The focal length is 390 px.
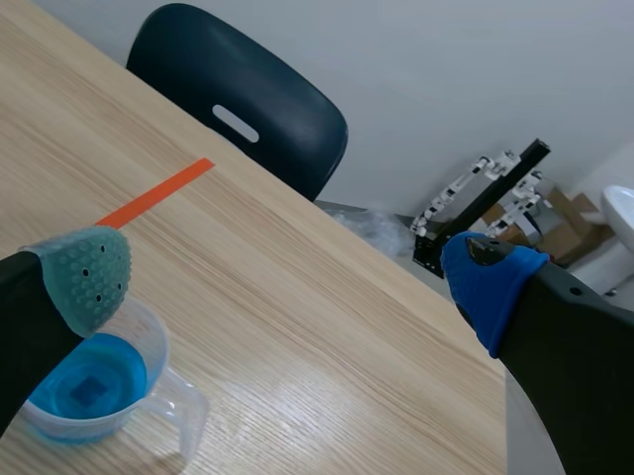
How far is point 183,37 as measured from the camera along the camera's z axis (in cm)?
67.8

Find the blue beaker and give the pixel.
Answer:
(90, 387)

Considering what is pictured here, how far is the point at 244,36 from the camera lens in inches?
27.58

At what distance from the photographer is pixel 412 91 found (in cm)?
138.6

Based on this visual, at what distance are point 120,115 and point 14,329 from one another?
52.0cm

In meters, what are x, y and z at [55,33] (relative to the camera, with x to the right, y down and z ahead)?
(-0.394, -0.299, 0.563)

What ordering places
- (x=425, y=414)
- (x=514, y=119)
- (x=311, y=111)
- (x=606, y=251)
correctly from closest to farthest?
(x=425, y=414) < (x=311, y=111) < (x=514, y=119) < (x=606, y=251)

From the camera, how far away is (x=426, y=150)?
1.641 m

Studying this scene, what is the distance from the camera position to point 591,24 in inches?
53.24

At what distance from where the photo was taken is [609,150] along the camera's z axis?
1.991 metres

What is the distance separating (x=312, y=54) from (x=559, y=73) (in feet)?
3.297

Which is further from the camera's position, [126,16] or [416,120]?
[416,120]

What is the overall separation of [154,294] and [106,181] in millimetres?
156

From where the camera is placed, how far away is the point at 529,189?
1664 millimetres

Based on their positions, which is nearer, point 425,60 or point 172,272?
point 172,272

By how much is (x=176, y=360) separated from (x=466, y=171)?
1.578 meters

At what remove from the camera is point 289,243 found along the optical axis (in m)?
0.521

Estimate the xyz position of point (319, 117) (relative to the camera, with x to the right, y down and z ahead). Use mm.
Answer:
(-7, -206, 676)
